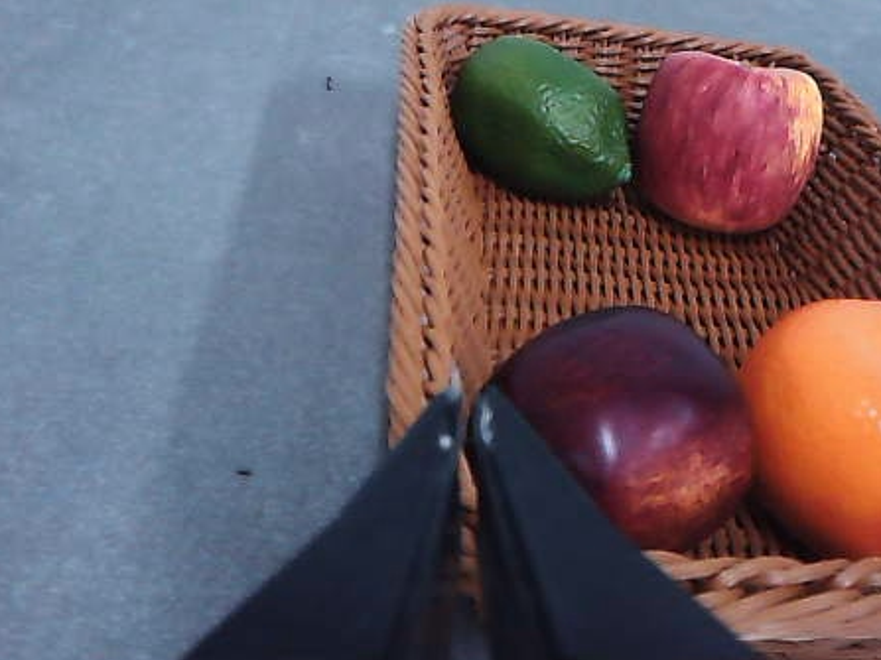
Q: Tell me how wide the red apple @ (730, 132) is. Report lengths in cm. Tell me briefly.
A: The real-world width of the red apple @ (730, 132) is close to 6.8cm.
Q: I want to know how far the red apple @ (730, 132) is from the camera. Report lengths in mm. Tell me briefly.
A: The estimated depth of the red apple @ (730, 132) from the camera is 335mm.
